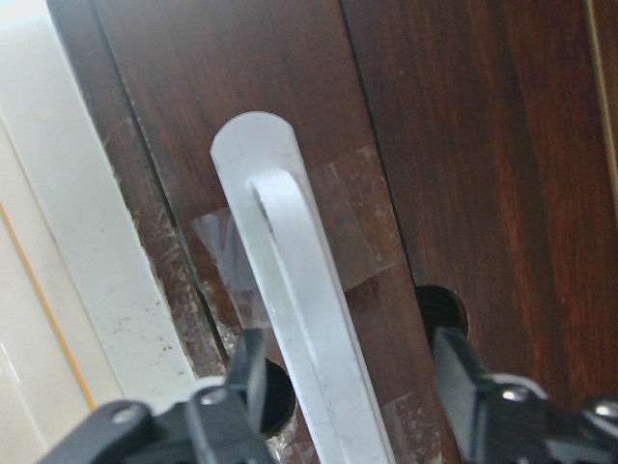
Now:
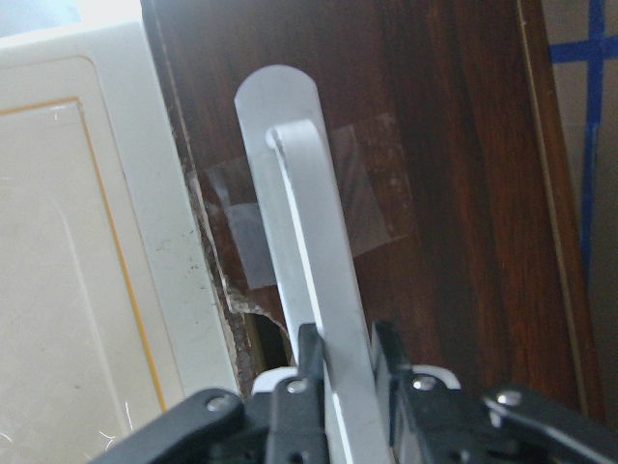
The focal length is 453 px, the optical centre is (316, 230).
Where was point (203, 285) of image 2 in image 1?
[181, 369]
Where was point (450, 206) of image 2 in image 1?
[497, 234]
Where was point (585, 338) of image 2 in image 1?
out of view
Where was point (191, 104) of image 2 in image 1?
[137, 131]
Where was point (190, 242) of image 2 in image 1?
[158, 316]
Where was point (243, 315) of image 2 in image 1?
hidden
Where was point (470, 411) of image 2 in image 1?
on the gripper
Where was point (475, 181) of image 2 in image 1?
[527, 199]
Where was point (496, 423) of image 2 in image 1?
on the gripper
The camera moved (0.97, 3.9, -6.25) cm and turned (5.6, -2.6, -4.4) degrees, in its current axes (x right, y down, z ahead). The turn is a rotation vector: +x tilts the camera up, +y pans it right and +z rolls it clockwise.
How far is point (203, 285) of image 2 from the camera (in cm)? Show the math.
Same point in image 1: (181, 369)
Lens distortion: small
Corrected for the turn = (181, 369) rotated by (-5.6, 2.6, 4.4) degrees = (187, 406)
Disparity in y = 406 - 285 = 121 px
Pixels from centre = 406 - 230 = 176 px
Depth = (focal length * move down - pixels from centre * move ahead) / disparity = (453 * 3.9 - 176 * (-6.25)) / 121 = (1766.7 - (-1100)) / 121 = 2866.7 / 121 = 23.7 cm
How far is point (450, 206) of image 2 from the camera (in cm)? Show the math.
Same point in image 1: (497, 234)
Lens distortion: small
Corrected for the turn = (497, 234) rotated by (-5.6, 2.6, 4.4) degrees = (520, 294)
Disparity in y = 294 - 206 = 88 px
Pixels from centre = 294 - 230 = 64 px
Depth = (focal length * move down - pixels from centre * move ahead) / disparity = (453 * 3.9 - 64 * (-6.25)) / 88 = (1766.7 - (-400)) / 88 = 2166.7 / 88 = 24.6 cm
